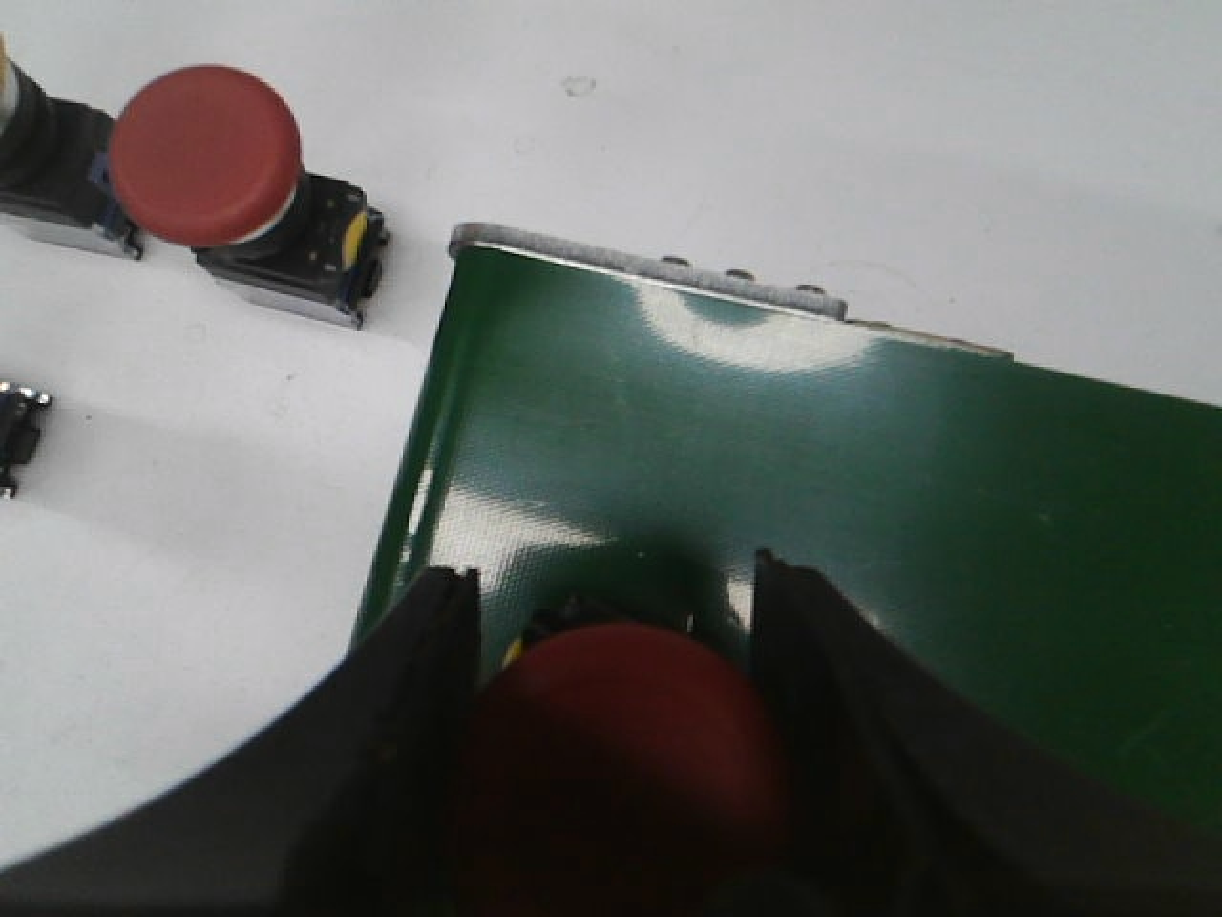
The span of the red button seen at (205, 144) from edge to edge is 4 centimetres.
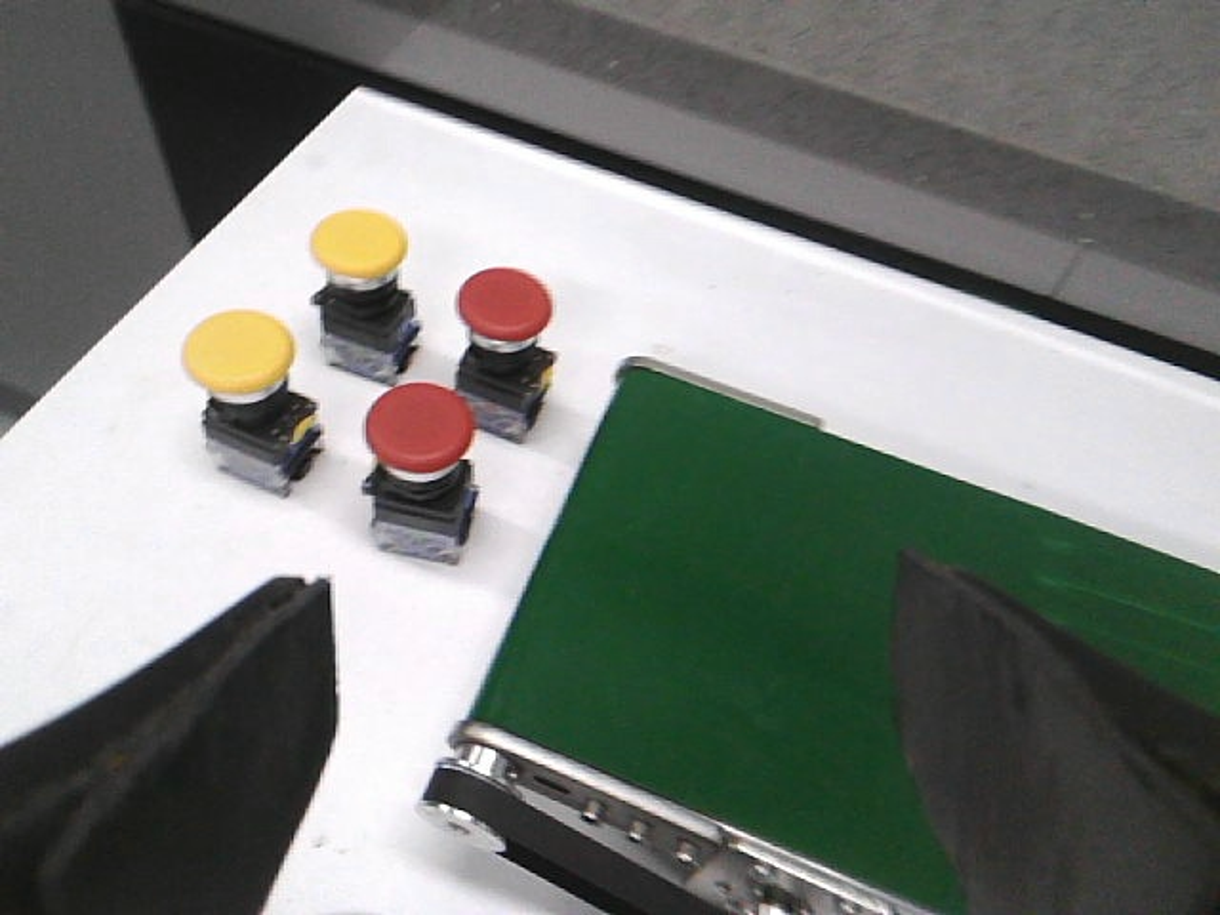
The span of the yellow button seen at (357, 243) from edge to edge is 4 centimetres.
